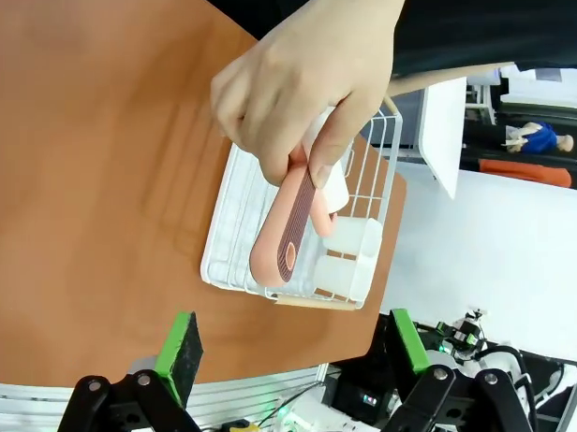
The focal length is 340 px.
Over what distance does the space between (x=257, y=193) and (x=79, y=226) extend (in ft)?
0.984

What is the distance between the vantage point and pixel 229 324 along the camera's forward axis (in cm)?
56.3

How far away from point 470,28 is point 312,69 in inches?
15.19

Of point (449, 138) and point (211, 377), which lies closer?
point (211, 377)

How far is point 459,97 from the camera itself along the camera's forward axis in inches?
57.18

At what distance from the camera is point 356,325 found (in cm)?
93.5

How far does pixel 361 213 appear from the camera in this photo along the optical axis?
2.829 ft

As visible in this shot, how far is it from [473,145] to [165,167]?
11.254ft

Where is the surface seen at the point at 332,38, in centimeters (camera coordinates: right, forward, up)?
(2.7, 19.2, 11.1)

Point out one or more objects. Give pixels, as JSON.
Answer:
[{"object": "roller", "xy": [283, 233]}, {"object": "rack", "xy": [299, 248]}]

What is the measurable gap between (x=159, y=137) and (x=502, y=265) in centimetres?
165.4

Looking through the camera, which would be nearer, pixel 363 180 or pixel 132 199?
pixel 132 199

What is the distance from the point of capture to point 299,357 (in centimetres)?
73.3

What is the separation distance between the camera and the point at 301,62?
0.193 meters

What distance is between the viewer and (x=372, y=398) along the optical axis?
2455mm

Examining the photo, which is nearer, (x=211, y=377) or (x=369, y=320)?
(x=211, y=377)

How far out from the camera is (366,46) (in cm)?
19.8

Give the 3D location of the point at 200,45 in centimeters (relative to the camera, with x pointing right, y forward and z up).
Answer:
(-13.0, 45.3, 25.6)
